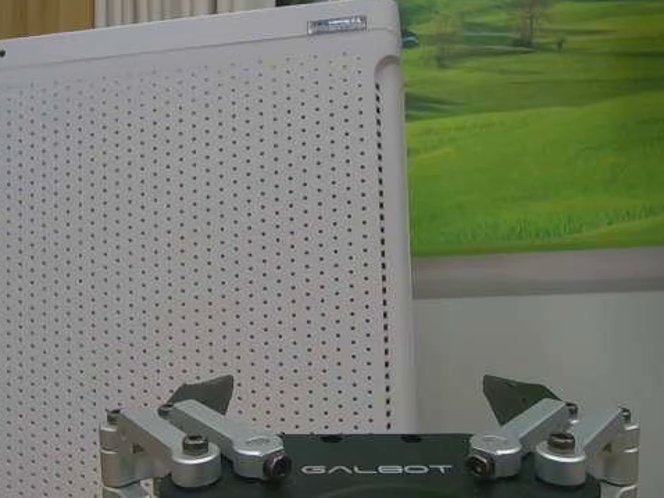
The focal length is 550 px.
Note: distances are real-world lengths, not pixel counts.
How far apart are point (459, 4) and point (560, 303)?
63.3 centimetres

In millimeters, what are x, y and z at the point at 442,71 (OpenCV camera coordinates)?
(224, -361, 1119)

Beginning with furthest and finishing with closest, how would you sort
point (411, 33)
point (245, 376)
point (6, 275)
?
point (411, 33)
point (6, 275)
point (245, 376)

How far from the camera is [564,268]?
3.454 feet

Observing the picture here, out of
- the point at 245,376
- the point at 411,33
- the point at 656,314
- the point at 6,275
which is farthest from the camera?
the point at 411,33

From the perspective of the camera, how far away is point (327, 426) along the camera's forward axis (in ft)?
2.000

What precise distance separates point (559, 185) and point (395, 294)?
1.985 ft

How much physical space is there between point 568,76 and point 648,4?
195mm

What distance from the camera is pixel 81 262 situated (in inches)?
26.47

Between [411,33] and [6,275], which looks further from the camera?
[411,33]

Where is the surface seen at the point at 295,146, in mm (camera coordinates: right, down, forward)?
(-43, -119, 637)

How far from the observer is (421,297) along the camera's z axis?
1.100 m

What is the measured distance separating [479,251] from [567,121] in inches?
11.96

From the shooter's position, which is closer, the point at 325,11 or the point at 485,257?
the point at 325,11

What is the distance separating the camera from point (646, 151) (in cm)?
103.6

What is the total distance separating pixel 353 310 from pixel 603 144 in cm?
71.5

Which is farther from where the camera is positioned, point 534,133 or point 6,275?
point 534,133

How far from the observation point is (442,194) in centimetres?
110.5

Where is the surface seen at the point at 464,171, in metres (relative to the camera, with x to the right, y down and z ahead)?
(0.265, -0.155, 1.100)

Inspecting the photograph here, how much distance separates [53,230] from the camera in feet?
2.236

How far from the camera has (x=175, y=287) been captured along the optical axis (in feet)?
2.130

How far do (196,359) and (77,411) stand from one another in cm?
17.0

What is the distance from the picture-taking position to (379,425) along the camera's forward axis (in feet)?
1.963
